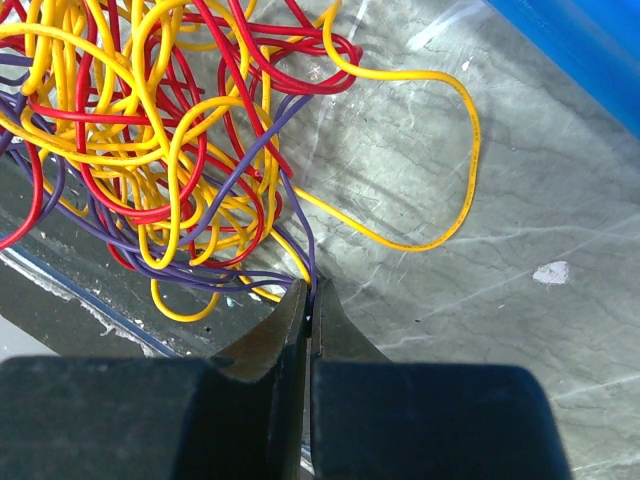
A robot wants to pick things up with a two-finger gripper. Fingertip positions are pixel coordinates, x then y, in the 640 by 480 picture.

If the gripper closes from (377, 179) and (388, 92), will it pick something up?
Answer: No

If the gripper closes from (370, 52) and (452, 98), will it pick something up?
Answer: No

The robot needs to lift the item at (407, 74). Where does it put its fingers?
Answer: [[404, 122], [418, 22]]

